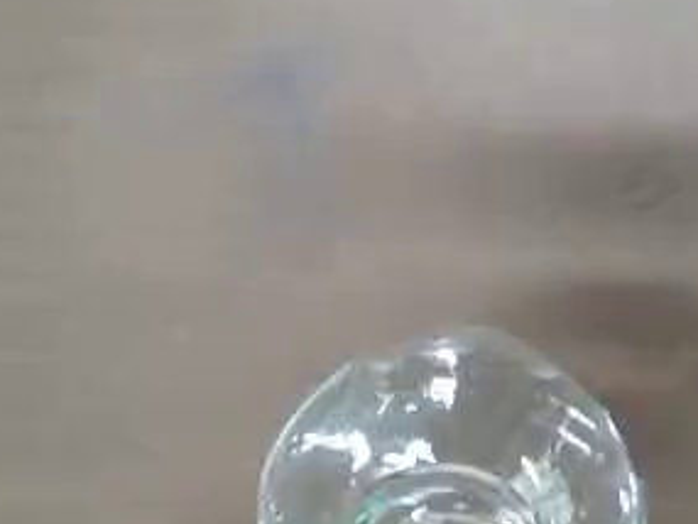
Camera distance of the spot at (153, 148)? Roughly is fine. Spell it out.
Thirty-seven centimetres
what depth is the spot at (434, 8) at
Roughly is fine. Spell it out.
Thirty-two centimetres
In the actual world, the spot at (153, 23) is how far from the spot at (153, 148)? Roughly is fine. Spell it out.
Four centimetres
